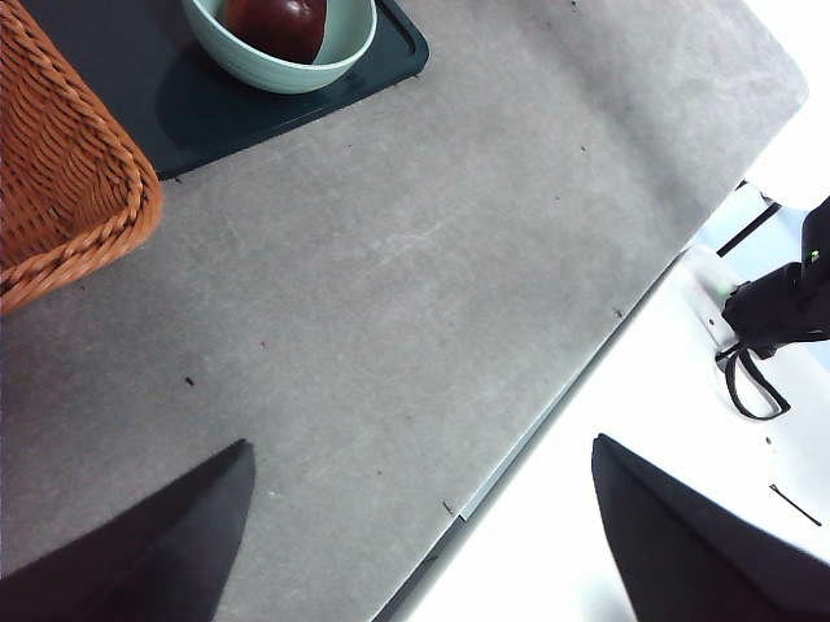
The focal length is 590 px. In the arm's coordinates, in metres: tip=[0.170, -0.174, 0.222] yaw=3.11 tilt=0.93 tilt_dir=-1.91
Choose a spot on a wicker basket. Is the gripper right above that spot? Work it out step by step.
Wicker basket: pixel (79, 187)
Where the gripper would land: (268, 564)
Gap right in the picture ≈ -0.118 m
Gap up in the picture ≈ 0.157 m
Picture right, in the arm's axes = (cos(yaw), sin(yaw)) = (cos(3.11), sin(3.11)) = (-1.000, 0.032)
Picture up, in the arm's axes = (-sin(yaw), cos(yaw)) = (-0.032, -1.000)
Move = gap right · picture right + gap up · picture up = -0.118 · (-1.000, 0.032) + 0.157 · (-0.032, -1.000) = (0.113, -0.161) m
New position = tip + move = (0.170, -0.174) + (0.113, -0.161) = (0.283, -0.335) m
Length of the move = √(0.113² + (-0.161)²) = 0.197 m
Lined up (within 0.02 m)? 0.197 ≥ 0.02, so no
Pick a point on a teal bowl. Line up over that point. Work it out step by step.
Teal bowl: pixel (358, 31)
Where the gripper would land: (268, 564)
Gap right in the picture ≈ 0.008 m
Gap up in the picture ≈ 0.324 m
Picture right, in the arm's axes = (cos(yaw), sin(yaw)) = (cos(3.11), sin(3.11)) = (-1.000, 0.032)
Picture up, in the arm's axes = (-sin(yaw), cos(yaw)) = (-0.032, -1.000)
Move = gap right · picture right + gap up · picture up = 0.008 · (-1.000, 0.032) + 0.324 · (-0.032, -1.000) = (-0.018, -0.324) m
New position = tip + move = (0.170, -0.174) + (-0.018, -0.324) = (0.152, -0.498) m
Length of the move = √((-0.018)² + (-0.324)²) = 0.324 m
Lined up before moving (within 0.02 m)? 0.324 ≥ 0.02, so no
